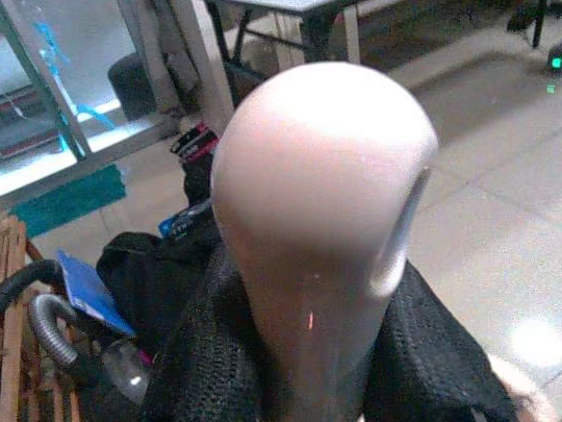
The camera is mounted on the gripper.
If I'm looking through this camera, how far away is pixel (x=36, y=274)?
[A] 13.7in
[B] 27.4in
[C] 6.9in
B
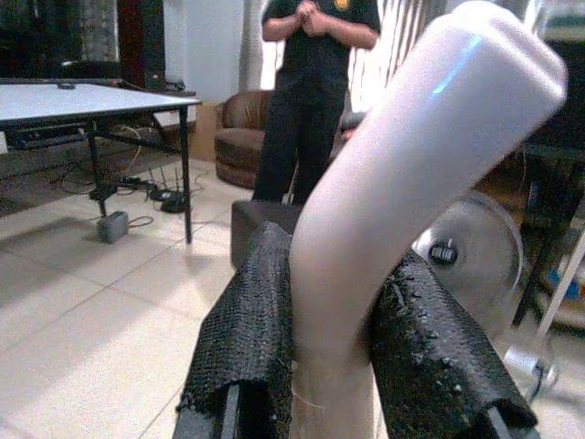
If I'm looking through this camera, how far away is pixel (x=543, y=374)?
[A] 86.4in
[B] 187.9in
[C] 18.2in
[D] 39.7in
D
